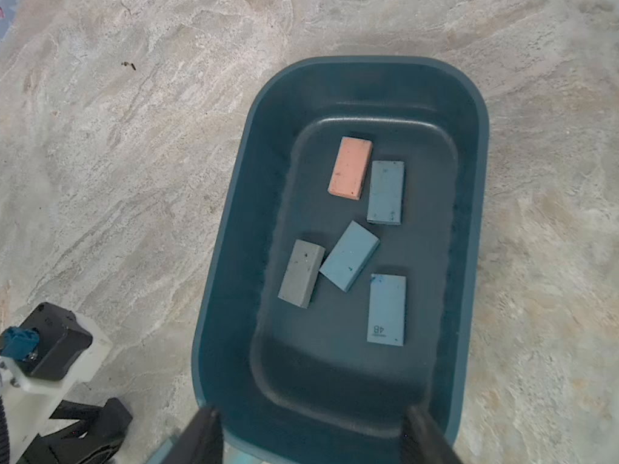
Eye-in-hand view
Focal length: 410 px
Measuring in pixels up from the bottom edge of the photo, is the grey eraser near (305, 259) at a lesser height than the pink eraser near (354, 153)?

Yes

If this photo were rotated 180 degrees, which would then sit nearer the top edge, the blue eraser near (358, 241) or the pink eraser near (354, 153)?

The blue eraser

